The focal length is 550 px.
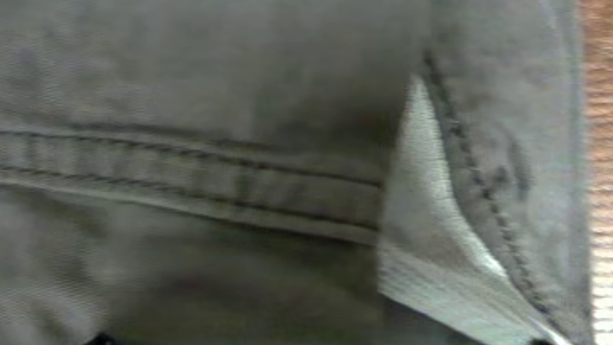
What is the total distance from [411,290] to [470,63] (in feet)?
0.147

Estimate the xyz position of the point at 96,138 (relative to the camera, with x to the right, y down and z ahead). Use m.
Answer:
(-0.040, -0.006, 0.104)

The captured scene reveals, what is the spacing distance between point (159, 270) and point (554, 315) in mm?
77

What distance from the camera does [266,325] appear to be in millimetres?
103

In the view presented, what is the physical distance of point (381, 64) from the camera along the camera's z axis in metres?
0.103

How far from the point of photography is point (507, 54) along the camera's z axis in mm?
103

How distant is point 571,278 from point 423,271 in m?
0.030

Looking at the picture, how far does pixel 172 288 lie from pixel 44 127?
3.9 cm

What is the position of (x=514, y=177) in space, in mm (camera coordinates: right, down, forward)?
(40, 1, 103)

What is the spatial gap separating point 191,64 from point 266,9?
0.058ft

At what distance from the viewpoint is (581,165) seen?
106mm

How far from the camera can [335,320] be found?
104 millimetres

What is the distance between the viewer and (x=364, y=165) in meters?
0.104

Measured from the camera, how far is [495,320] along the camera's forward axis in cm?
10.4

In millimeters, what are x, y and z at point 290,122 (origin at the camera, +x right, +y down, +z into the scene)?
(-3, -10, 103)

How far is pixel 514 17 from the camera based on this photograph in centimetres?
10.3

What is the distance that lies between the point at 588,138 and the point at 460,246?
0.033 meters

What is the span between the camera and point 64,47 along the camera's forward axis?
105 millimetres
